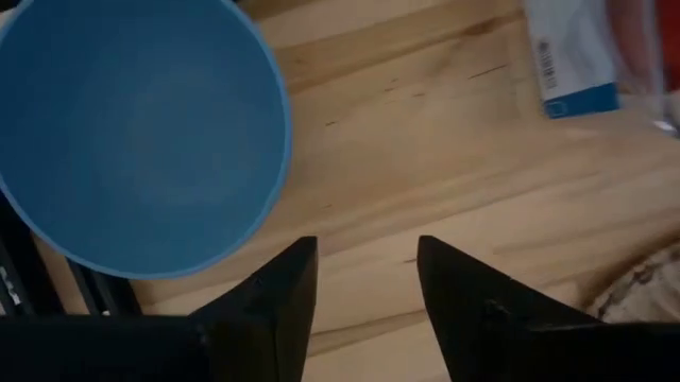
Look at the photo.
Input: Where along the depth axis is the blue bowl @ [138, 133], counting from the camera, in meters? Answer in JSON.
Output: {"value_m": 0.211}
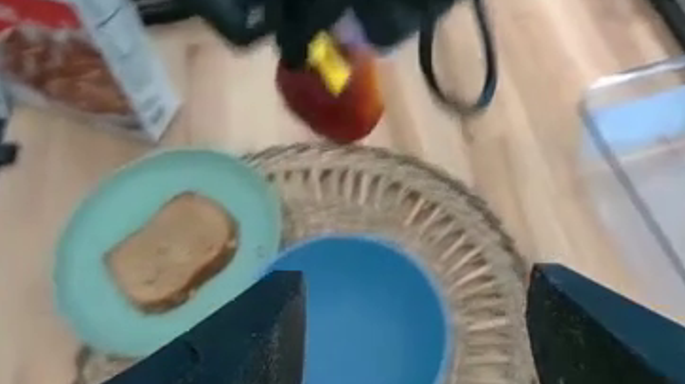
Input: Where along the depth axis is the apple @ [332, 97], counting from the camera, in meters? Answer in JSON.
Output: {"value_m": 0.430}
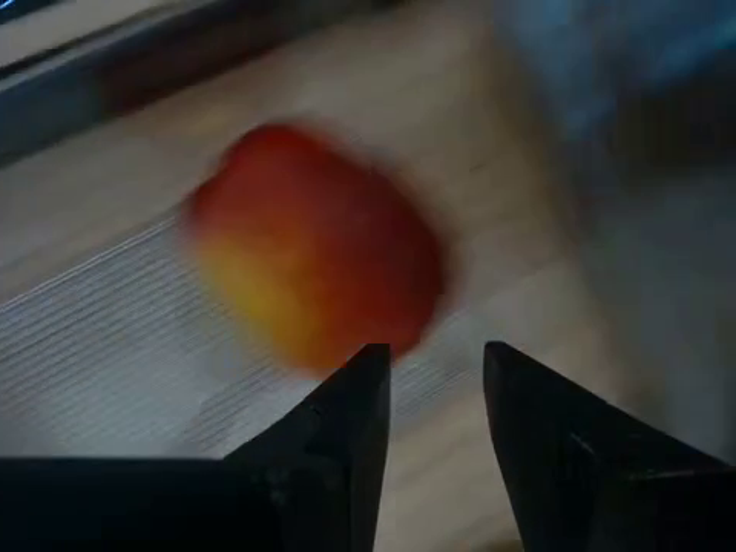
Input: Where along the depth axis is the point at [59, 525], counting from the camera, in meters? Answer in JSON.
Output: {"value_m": 0.036}
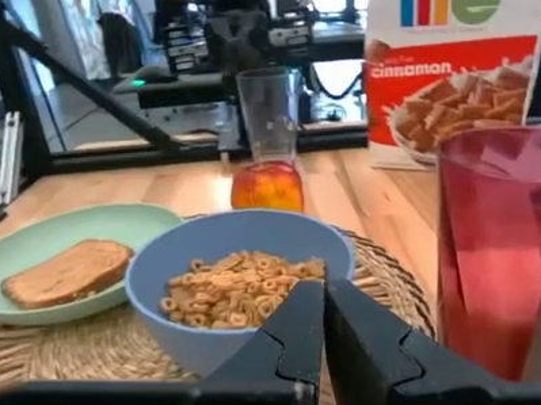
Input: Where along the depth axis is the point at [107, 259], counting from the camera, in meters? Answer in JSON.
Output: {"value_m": 0.421}
